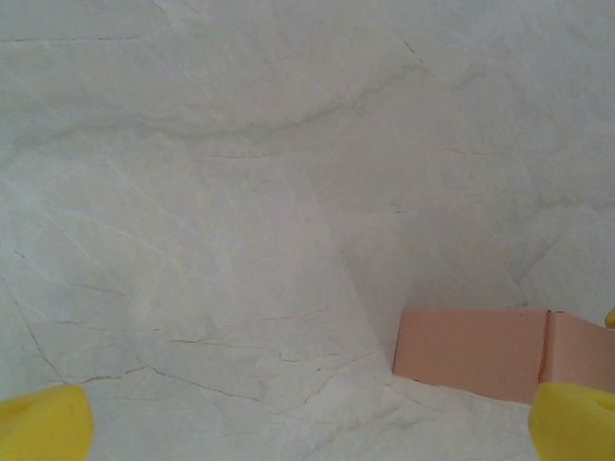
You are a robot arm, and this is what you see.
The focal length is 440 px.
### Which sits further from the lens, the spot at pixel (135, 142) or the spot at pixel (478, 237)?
The spot at pixel (478, 237)

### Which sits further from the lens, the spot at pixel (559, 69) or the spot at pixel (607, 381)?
The spot at pixel (559, 69)

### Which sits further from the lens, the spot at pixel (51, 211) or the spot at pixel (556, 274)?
The spot at pixel (556, 274)

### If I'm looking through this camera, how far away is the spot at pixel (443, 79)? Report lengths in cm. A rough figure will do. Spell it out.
Thirty-one centimetres

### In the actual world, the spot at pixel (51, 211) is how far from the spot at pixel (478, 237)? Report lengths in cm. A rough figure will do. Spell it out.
Twenty-six centimetres

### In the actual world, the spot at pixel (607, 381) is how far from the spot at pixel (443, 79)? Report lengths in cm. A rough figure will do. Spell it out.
Twenty-two centimetres

